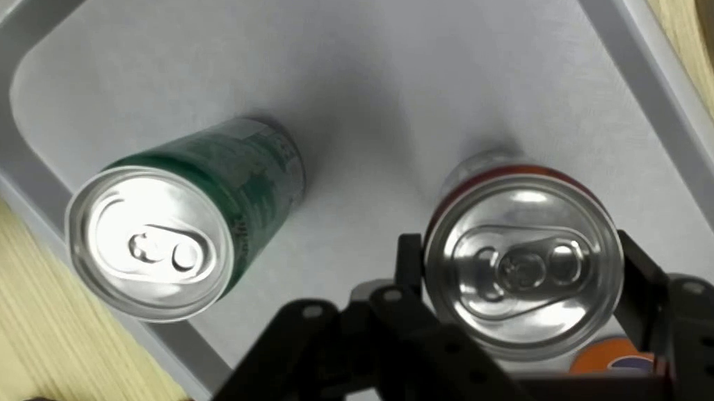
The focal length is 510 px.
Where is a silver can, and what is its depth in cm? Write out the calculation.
Location: (523, 256)
Endpoints: (429, 225), (617, 299)
Apparent size = √((617 - 429)² + (299 - 225)²) = 202 px
True size ≈ 5.8 cm
Depth = focal length · true size / apparent size = 510 · 5.8 / 202 = 14.6 cm
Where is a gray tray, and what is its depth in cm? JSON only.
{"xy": [416, 63], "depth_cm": 24.3}
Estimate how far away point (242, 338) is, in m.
0.292
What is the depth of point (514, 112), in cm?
24.8
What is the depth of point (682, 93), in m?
0.227
